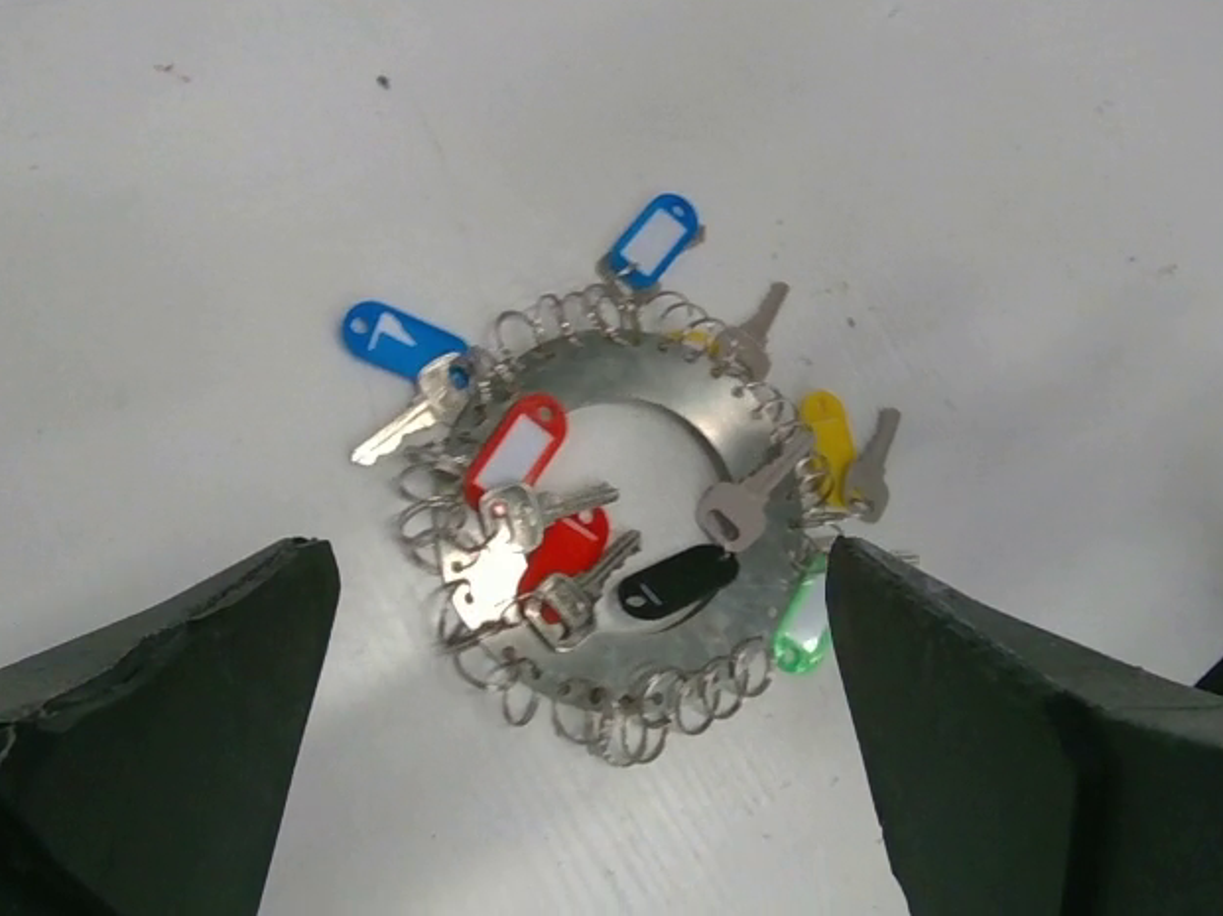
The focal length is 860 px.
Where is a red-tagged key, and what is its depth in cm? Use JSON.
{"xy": [528, 434], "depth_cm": 30.3}
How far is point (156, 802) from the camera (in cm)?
9.0
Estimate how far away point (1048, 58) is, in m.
0.436
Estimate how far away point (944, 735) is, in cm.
10.1
